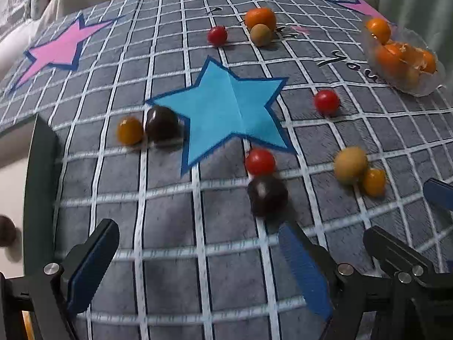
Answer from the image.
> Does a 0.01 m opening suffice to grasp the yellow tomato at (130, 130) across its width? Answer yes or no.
No
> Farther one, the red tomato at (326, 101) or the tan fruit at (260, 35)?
The tan fruit
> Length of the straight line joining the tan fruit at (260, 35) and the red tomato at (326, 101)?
11.2 cm
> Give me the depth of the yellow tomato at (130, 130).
17.1 cm
